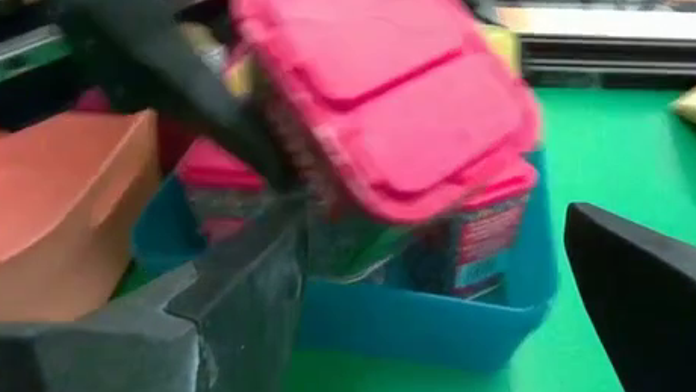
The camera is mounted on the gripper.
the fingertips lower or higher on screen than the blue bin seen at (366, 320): higher
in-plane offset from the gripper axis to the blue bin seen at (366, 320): 2.3 centimetres to the left and 9.7 centimetres down
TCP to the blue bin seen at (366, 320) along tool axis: 7.8 centimetres
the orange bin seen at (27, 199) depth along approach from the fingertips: 17.6 centimetres
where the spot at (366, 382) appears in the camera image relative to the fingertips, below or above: below
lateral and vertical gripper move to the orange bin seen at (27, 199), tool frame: 24.4 centimetres to the left and 8.9 centimetres down
